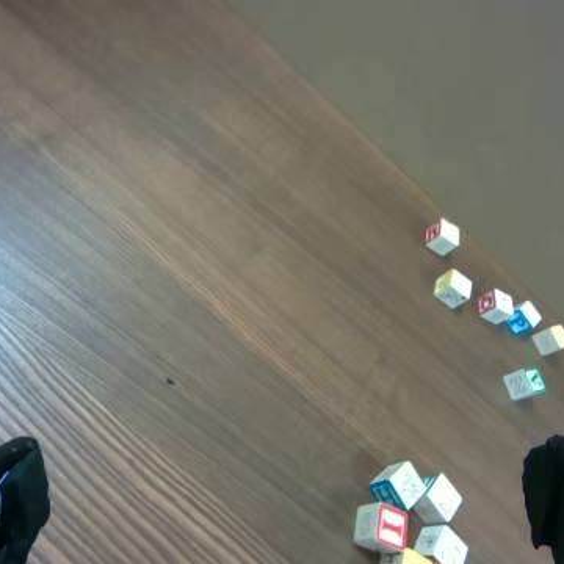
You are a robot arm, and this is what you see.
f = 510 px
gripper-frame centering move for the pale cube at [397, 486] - right 8.3 cm, down 26.2 cm
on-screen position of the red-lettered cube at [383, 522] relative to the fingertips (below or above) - below
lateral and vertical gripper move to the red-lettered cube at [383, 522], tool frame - right 6.8 cm, down 27.0 cm
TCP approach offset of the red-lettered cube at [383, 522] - 20.3 cm
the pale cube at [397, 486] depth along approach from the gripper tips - 23.1 cm
